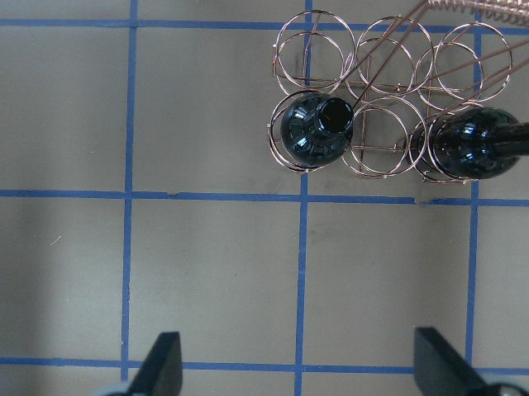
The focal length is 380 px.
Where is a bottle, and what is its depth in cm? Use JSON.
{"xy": [316, 123], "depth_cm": 28.1}
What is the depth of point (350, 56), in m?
0.527
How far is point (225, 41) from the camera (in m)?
0.530
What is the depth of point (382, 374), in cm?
53.6
